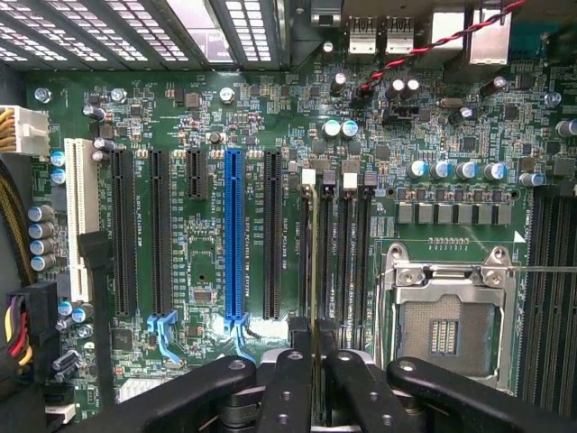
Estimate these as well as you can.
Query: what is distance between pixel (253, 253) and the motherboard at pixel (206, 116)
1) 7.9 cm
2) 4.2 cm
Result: 1
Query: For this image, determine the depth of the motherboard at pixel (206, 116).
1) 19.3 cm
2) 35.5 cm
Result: 1
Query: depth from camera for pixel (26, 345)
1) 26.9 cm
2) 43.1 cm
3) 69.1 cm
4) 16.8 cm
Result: 4
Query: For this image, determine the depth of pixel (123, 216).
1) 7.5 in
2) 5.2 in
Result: 1
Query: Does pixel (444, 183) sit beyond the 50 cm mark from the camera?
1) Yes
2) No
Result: 2
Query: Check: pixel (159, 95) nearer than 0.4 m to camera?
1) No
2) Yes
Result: 2
